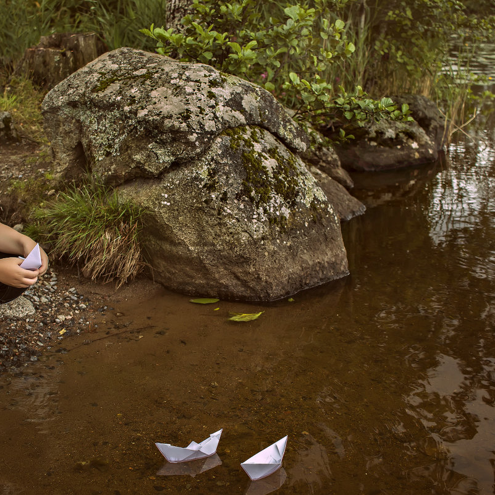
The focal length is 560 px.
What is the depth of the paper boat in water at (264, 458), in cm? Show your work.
Edges: (240, 465), (287, 437)
True size ≈ 23.7 cm
Size in pixels = √((287 - 240)² + (465 - 437)²) = 55 px
Distance from the camera = focal length × true size / size in pixels = 560 × 23.7 / 55 = 241.3 cm
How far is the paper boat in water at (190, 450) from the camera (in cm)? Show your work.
Edges: (156, 445), (222, 431)
True size ≈ 30.3 cm
Size in pixels = √((222 - 156)² + (445 - 431)²) = 67 px
Distance from the camera = focal length × true size / size in pixels = 560 × 30.3 / 67 = 253.3 cm
